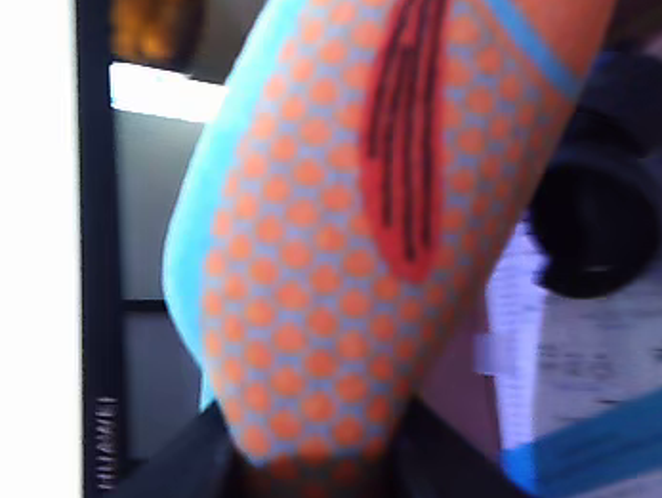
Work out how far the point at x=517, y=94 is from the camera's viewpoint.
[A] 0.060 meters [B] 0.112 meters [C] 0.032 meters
[B]
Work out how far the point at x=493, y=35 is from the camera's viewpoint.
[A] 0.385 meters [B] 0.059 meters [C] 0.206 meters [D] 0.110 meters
[D]
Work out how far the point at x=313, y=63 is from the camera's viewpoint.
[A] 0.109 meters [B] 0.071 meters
[A]
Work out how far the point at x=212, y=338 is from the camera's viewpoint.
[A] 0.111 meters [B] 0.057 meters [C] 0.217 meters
[A]
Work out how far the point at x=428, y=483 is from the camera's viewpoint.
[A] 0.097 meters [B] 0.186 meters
[A]
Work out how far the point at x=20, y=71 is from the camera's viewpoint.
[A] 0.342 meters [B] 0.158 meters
[A]
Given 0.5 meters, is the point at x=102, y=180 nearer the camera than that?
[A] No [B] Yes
[B]
